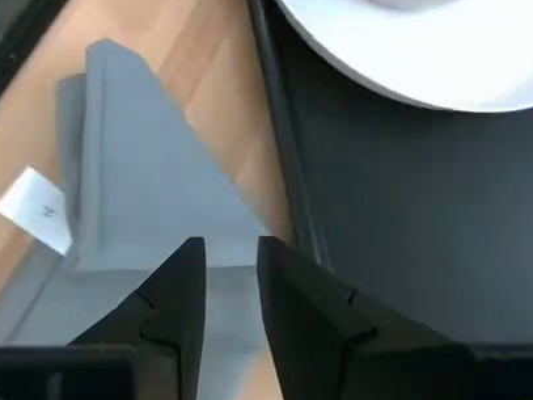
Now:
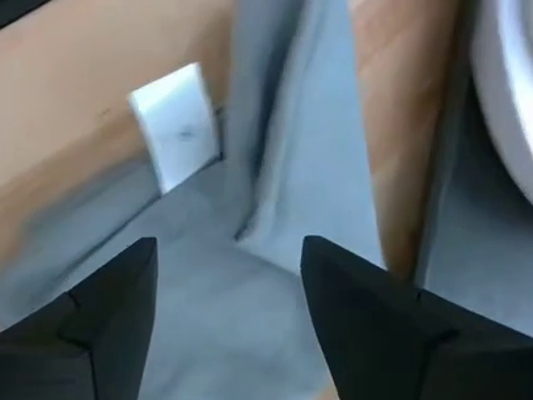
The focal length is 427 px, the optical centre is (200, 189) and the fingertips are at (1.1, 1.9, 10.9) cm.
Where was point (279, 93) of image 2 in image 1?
[82, 159]
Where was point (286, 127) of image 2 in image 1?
[89, 180]
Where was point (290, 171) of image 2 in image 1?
[105, 206]
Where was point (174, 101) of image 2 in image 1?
[29, 196]
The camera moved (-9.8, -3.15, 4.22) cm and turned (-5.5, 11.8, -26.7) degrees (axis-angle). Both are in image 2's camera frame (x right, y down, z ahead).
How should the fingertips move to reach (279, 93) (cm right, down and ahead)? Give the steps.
Match in image 1: (82, 159)
Lens distortion: small
Without the rotation = (82, 159) rotated by (5.5, -11.8, 26.7) degrees = (20, 38)
Parallax in x = 20 - 279 = -259 px
Pixels from centre = 20 - 200 = -180 px
Depth = (focal length * move right - pixels from centre * move ahead) / parallax = (427 * (-9.8) - (-180) * 4.22) / (-259) = (-4184.6 - (-759.6)) / (-259) = -3425 / (-259) = 13.2 cm
Right of the camera = (x - centre x) * depth / focal length = (279 - 200) * 13.2 / 427 = 2.4 cm
Down from the camera = (y - centre y) * depth / focal length = (93 - 189) * 13.2 / 427 = -3.0 cm
Offset = (right, down, depth) - fingertips = (2.4, -3.0, 13.2) - (1.1, 1.9, 10.9) = (1.3, -4.9, 2.3) cm
Would closing now pinch that exact spot? no
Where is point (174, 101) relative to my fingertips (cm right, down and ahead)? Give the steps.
Match in image 1: (29, 196)
Lens distortion: small
Without the rotation = (29, 196) rotated by (5.5, -11.8, 26.7) degrees = (-56, 45)
Parallax in x = -56 - 174 = -230 px
Pixels from centre = -56 - 200 = -256 px
Depth = (focal length * move right - pixels from centre * move ahead) / parallax = (427 * (-9.8) - (-256) * 4.22) / (-230) = (-4184.6 - (-1080.32)) / (-230) = -3104.28 / (-230) = 13.5 cm
Right of the camera = (x - centre x) * depth / focal length = (174 - 200) * 13.5 / 427 = -0.8 cm
Down from the camera = (y - centre y) * depth / focal length = (101 - 189) * 13.5 / 427 = -2.8 cm
Offset = (right, down, depth) - fingertips = (-0.8, -2.8, 13.5) - (1.1, 1.9, 10.9) = (-1.9, -4.7, 2.6) cm
Would closing now pinch that exact spot? no
